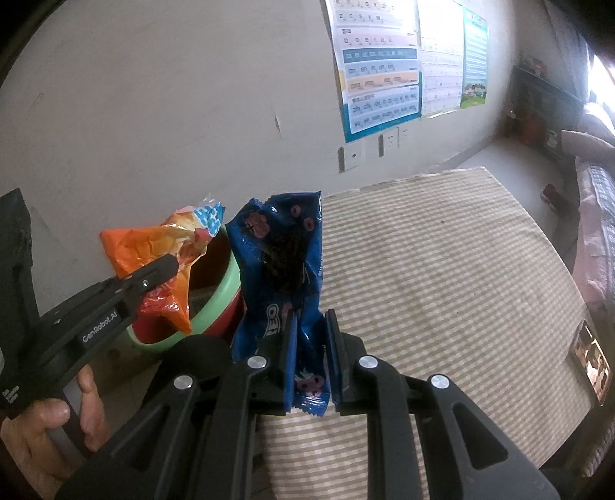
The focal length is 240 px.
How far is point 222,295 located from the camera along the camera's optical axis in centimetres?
26.8

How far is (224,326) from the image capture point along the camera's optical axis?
28.5 cm

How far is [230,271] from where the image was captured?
286 mm

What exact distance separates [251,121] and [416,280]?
0.46 metres

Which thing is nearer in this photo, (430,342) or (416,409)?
(416,409)

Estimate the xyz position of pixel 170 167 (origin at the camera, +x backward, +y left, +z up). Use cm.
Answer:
(-41.2, 29.2, 19.5)

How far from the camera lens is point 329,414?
20.7 centimetres

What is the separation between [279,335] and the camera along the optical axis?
0.315 feet

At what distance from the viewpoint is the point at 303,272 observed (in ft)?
0.40

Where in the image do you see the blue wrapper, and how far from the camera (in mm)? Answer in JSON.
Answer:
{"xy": [282, 276], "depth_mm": 132}

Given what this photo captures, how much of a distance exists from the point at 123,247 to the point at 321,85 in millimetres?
564

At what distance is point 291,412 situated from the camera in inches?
8.36

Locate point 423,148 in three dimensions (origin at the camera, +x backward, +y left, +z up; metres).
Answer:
(-0.852, -0.495, 0.479)

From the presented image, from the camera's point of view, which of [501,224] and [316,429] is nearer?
[316,429]

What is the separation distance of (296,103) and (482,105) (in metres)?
1.29

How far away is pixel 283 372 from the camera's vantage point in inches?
2.89

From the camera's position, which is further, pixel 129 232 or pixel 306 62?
pixel 306 62

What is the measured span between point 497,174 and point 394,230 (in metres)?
1.38
